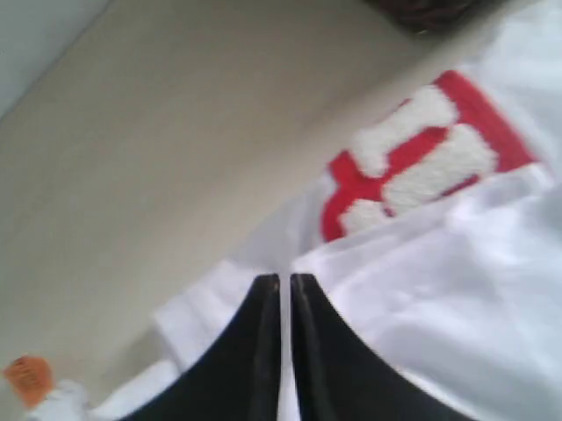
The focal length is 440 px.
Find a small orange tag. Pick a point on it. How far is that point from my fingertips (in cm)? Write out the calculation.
Where the fingertips would meet: at (287, 325), depth ~ 12.0 cm
Small orange tag: at (26, 377), depth ~ 23.6 cm
Forward = object depth - fingertip depth = 23.6 - 12.0 = 11.6 cm
Right of the fingertips ~ -13.4 cm
Down from the fingertips ~ 5.6 cm
Total distance = sqrt(forward**2 + right**2 + down**2) = sqrt(11.6**2 + (-13.4)**2 + 5.6**2) = 18.6 cm
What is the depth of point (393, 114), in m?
0.197
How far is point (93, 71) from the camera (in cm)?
32.1
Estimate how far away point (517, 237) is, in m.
0.185
